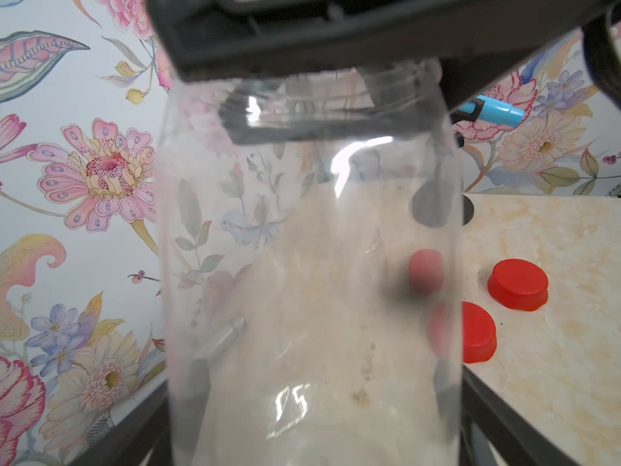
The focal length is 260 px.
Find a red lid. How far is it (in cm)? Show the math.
Pixel: (517, 284)
Edge pixels: (515, 308), (522, 260)
Apparent size = √((522 - 515)² + (308 - 260)²) = 49 px
Actual size ≈ 7.0 cm
Depth = focal length × actual size / apparent size = 260 × 7.0 / 49 = 37.1 cm
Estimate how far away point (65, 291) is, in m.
0.33
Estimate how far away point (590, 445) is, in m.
0.26
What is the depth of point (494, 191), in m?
0.64
